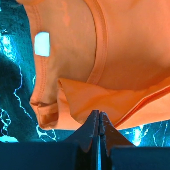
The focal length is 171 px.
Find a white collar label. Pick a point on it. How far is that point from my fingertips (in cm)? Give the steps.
Where the fingertips would meet: at (99, 116), depth: about 14.9 cm
White collar label: at (42, 44), depth: about 20.1 cm
Forward = object depth - fingertip depth = 20.1 - 14.9 = 5.2 cm
Right of the fingertips: about -6.9 cm
Down from the fingertips: about -7.8 cm
Distance = sqrt(forward^2 + right^2 + down^2) = sqrt(5.2^2 + (-6.9)^2 + (-7.8)^2) = 11.6 cm
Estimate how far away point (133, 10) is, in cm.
21.9
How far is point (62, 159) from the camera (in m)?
0.032
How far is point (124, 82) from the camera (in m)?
0.255
